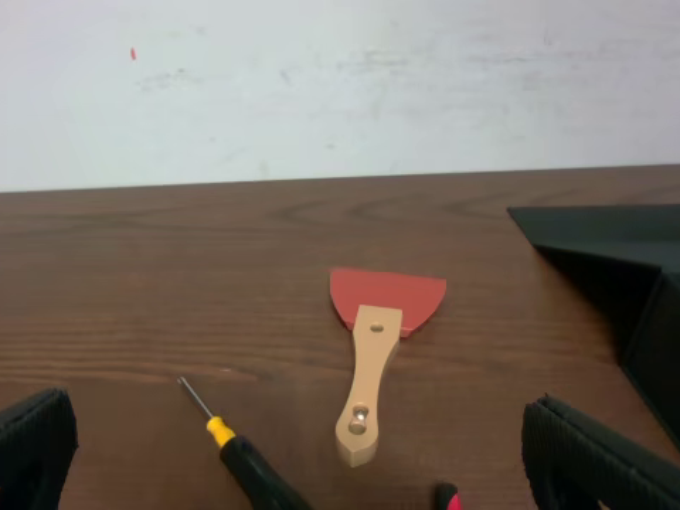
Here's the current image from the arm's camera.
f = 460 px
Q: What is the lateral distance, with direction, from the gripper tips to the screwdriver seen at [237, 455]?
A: Left 1.4 inches
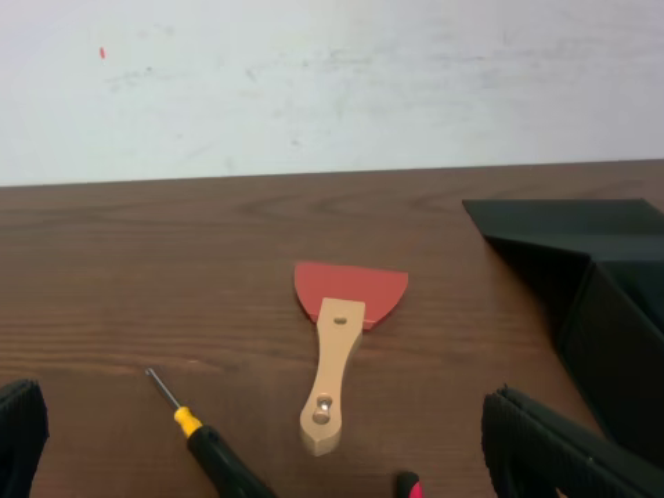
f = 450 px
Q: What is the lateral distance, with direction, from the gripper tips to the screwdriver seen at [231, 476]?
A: Left 0.7 inches
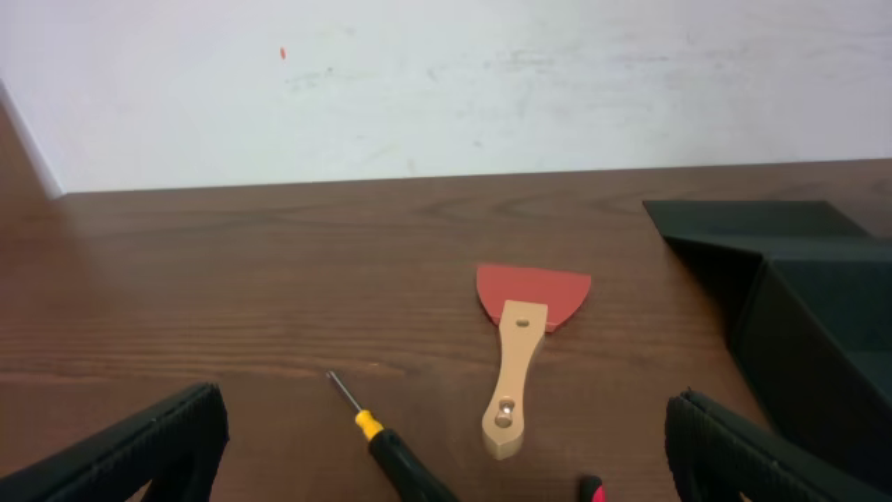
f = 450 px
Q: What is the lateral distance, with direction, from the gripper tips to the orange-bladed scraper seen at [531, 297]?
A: Right 2.6 inches
